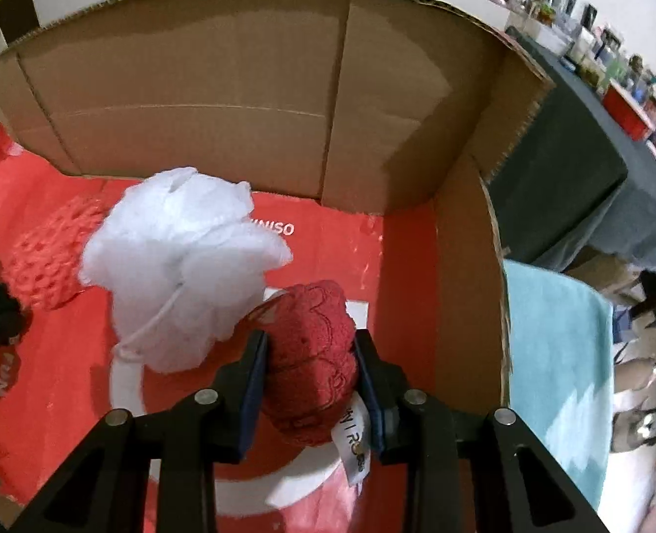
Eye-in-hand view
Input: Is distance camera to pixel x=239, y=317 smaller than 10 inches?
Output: yes
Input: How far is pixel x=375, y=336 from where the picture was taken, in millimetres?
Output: 161 millimetres
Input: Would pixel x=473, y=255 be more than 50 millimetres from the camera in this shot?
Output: yes
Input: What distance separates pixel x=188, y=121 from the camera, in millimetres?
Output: 141 millimetres
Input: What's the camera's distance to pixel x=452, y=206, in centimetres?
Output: 14 centimetres
